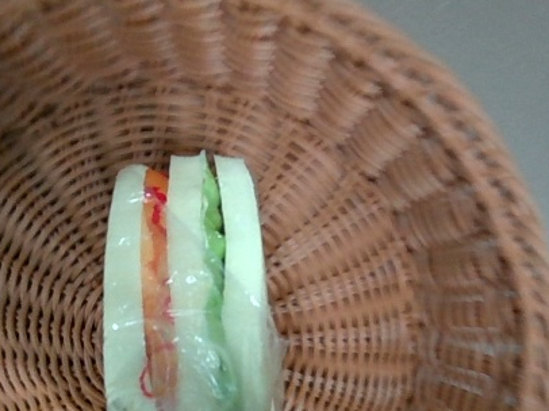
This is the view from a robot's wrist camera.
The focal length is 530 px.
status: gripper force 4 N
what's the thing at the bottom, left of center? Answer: a wrapped sandwich
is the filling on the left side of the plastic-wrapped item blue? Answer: no, the filling on the left side is orange with some red.
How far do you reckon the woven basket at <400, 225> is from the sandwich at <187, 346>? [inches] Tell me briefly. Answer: Just about 4.2 in.
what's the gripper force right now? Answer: 4 N
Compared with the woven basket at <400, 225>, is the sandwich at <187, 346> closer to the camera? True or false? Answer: True.
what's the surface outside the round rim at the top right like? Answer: it's a plain gray surface.
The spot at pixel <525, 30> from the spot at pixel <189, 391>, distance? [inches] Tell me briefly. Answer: That's roughly 8.1 in.
